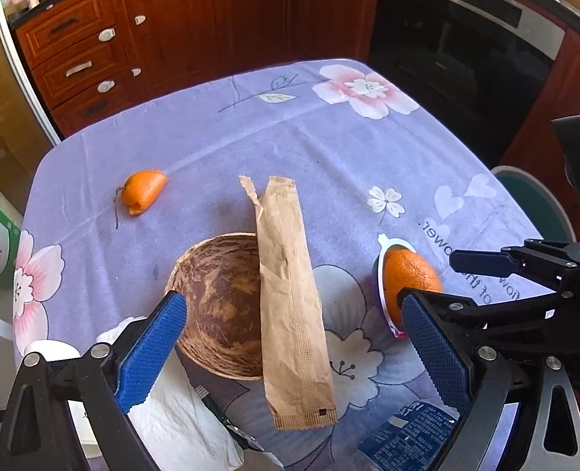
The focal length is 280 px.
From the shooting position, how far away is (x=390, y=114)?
12.92 inches

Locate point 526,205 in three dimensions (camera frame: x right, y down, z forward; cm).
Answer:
(45.8, -5.0, 38.3)

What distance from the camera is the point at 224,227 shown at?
0.234 meters

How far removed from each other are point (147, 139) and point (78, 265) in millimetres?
177

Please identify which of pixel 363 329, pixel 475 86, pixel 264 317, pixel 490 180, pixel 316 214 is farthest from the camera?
pixel 475 86

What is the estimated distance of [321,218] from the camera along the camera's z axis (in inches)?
9.47

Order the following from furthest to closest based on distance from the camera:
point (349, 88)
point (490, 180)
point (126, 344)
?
point (349, 88), point (490, 180), point (126, 344)

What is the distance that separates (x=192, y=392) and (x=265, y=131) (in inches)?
10.71

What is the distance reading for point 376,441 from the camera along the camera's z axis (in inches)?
4.56

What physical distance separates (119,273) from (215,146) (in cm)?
17.0

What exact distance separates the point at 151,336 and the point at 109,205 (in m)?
0.226

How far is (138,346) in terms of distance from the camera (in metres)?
0.074

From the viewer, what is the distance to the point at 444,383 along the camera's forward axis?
0.070 m

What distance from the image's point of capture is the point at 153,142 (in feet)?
0.974

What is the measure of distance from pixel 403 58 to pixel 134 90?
3.574 feet

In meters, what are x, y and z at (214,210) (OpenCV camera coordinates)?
(-0.069, -0.022, 0.243)

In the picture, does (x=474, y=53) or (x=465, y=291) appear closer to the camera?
(x=465, y=291)

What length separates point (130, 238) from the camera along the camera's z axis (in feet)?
0.745

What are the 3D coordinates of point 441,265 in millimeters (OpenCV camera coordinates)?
(132, 28, 214)

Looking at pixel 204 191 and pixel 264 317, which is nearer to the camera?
pixel 264 317

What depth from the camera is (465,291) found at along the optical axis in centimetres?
20.1

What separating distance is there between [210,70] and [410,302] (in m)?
1.323

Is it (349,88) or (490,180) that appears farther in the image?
(349,88)
